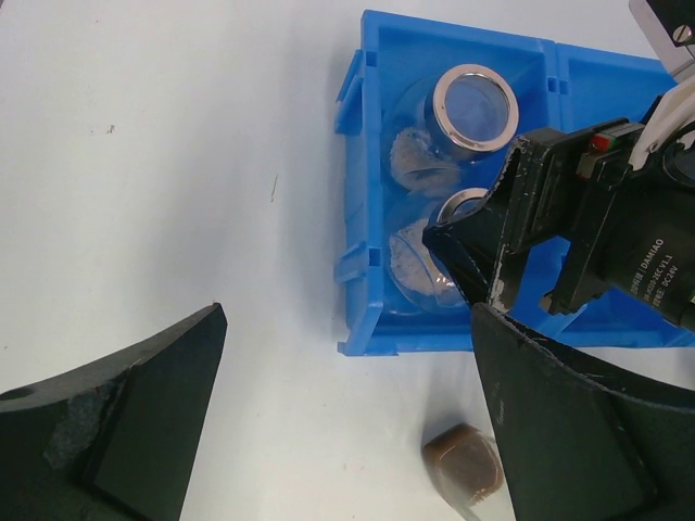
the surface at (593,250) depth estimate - 7.4 inches
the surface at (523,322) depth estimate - 13.0 inches
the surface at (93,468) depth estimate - 3.0 inches
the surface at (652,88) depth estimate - 14.2 inches
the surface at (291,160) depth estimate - 14.8 inches
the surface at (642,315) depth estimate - 15.6 inches
